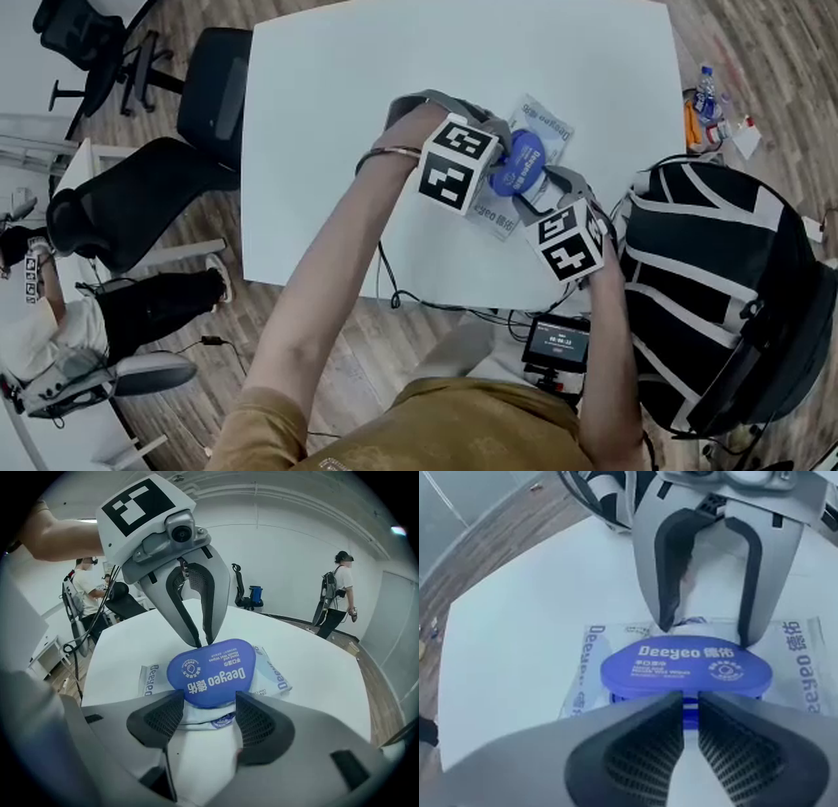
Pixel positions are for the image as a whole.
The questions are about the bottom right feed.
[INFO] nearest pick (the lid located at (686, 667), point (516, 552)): lid located at (686, 667)
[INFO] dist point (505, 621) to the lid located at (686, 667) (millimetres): 269
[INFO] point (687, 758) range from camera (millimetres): 155
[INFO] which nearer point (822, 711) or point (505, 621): point (822, 711)
